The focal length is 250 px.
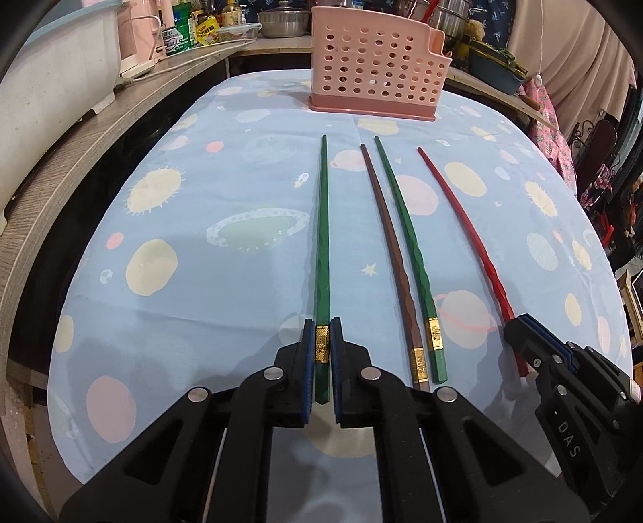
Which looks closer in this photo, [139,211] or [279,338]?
[279,338]

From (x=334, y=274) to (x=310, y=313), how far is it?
0.096ft

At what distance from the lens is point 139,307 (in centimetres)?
13.2

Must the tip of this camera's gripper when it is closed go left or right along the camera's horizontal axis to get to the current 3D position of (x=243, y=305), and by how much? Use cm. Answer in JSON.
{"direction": "left", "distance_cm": 4.7}

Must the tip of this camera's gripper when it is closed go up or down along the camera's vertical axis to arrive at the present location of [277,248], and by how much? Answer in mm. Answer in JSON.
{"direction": "up", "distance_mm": 43}

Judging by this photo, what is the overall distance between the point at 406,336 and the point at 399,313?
1.5 centimetres

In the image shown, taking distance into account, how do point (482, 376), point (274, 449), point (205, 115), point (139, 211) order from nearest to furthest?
point (274, 449)
point (482, 376)
point (139, 211)
point (205, 115)

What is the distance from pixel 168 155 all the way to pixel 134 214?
0.291 feet

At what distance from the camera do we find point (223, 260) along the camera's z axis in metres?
0.15

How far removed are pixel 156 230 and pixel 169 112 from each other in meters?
0.25

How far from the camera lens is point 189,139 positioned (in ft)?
0.78

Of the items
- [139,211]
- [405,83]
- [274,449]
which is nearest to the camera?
[274,449]

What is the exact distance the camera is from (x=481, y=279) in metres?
0.16

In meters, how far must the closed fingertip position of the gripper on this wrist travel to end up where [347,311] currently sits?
0.02

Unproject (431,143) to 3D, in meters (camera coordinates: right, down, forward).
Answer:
(0.131, -0.140, 0.252)

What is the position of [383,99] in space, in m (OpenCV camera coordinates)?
(0.080, -0.211, 0.267)

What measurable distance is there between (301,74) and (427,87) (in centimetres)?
26.7

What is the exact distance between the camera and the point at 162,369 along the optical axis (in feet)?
0.37

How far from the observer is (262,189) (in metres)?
0.19

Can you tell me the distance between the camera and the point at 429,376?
0.12m

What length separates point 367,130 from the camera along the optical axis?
25.4 centimetres

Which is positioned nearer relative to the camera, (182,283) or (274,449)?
(274,449)

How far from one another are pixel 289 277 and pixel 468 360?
12.6 cm

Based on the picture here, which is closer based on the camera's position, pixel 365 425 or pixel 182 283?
pixel 365 425

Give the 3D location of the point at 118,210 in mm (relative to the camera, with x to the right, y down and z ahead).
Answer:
(-199, -49, 177)

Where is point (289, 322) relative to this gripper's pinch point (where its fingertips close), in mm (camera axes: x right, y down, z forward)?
(-18, 0, 6)

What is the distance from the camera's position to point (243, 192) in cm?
18.9
